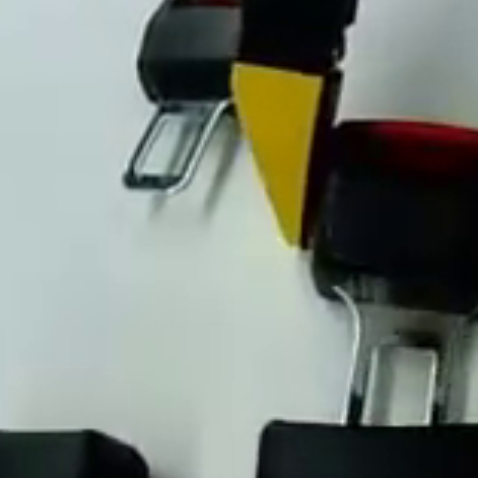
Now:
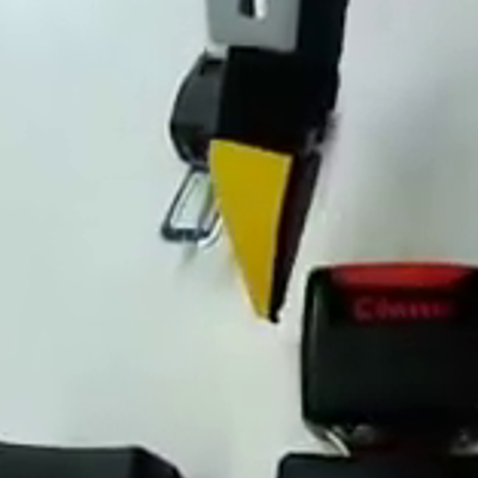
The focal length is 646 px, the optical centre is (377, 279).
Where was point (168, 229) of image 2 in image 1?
[133, 177]
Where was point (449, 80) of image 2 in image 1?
[444, 20]
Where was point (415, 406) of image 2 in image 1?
moved
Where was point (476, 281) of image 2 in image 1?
moved
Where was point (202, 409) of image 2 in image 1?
[168, 378]
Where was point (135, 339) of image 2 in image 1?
[95, 300]
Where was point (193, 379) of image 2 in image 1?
[158, 344]
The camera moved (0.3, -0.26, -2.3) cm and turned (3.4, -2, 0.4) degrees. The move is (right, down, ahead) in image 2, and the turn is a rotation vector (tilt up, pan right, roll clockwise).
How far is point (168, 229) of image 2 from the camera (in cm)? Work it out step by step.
Same point in image 1: (133, 177)
Lens distortion: too large to triangulate
Estimated depth ≈ 22.8 cm
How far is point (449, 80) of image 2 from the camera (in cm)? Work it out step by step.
Same point in image 1: (444, 20)
Lens distortion: too large to triangulate
Estimated depth ≈ 26.3 cm
